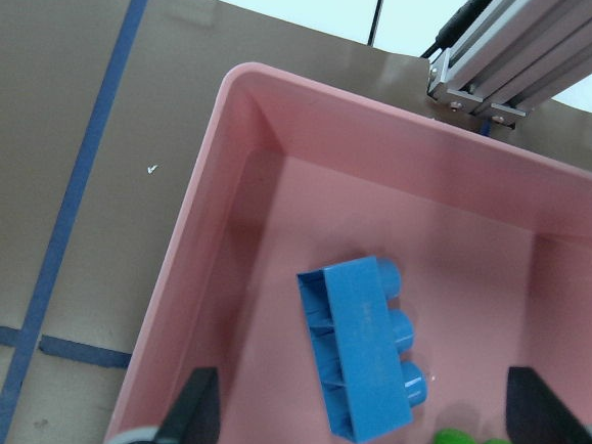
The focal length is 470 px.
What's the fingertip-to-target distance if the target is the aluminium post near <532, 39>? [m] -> around 0.189 metres
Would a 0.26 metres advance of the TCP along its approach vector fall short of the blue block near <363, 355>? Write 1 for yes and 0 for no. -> 0
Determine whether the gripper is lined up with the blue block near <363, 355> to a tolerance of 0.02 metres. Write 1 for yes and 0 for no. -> 0
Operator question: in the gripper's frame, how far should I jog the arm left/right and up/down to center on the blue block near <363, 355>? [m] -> 0.006 metres to the right and 0.041 metres down
